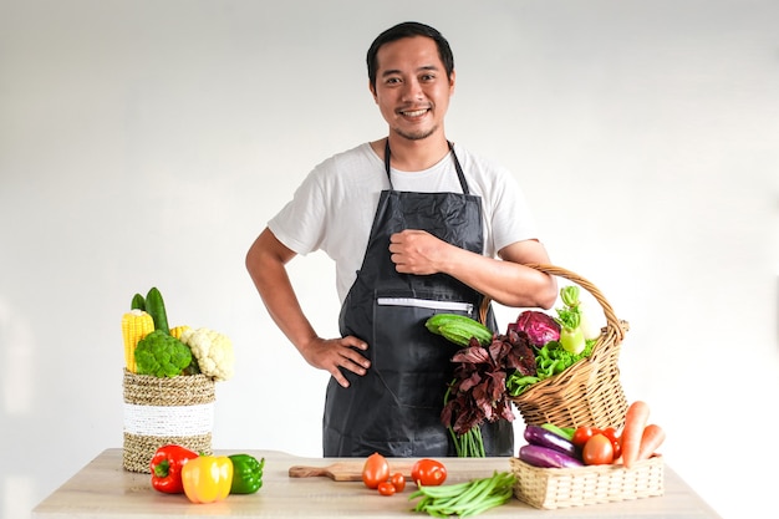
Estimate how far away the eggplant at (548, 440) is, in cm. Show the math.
Edge pixels: (524, 434), (580, 452)
Real size: about 12.8 cm
Apparent size = sqrt((580 - 524)^2 + (452 - 434)^2) = 59 px
Focal length: about 980 px
Distance = focal length * real size / apparent size = 980 * 12.8 / 59 = 212.6 cm
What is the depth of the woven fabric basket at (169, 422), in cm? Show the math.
Edge pixels: (146, 375), (146, 474)
Real size: about 24.0 cm
Apparent size = 474 - 375 = 99 px
Distance = focal length * real size / apparent size = 980 * 24.0 / 99 = 237.6 cm
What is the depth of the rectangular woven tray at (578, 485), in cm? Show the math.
Edge pixels: (514, 486), (665, 481)
Real size: about 32.9 cm
Apparent size = sqrt((665 - 514)^2 + (486 - 481)^2) = 151 px
Distance = focal length * real size / apparent size = 980 * 32.9 / 151 = 213.5 cm
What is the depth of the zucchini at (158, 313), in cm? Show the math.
Edge pixels: (154, 287), (163, 332)
Real size: about 11.7 cm
Apparent size = sqrt((163 - 154)^2 + (332 - 287)^2) = 46 px
Distance = focal length * real size / apparent size = 980 * 11.7 / 46 = 249.3 cm
